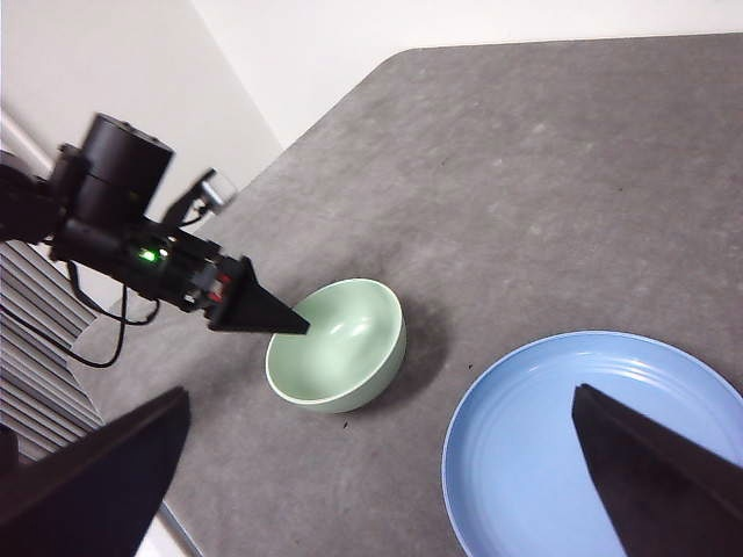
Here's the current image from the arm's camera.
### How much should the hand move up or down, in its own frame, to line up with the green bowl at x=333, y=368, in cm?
down: 19.8

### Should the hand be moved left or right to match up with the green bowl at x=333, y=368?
left

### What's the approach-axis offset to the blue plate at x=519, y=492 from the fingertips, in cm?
18.2

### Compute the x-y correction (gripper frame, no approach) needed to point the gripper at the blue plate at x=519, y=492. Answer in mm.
right: 96, then down: 200

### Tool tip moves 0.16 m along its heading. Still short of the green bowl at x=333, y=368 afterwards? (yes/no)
Yes.

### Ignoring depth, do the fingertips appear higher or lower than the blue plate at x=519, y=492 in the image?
Higher.

